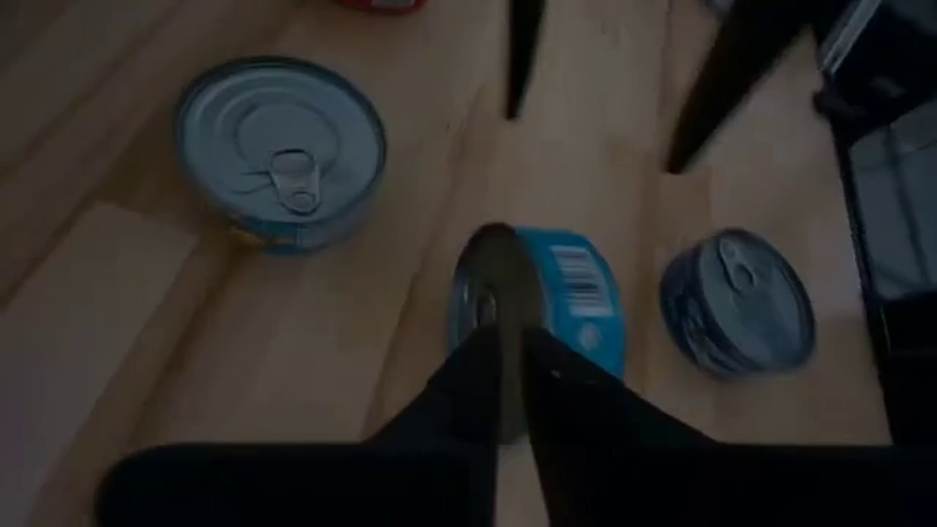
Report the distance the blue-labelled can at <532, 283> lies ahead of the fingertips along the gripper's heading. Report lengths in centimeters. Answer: About 4.5 centimeters
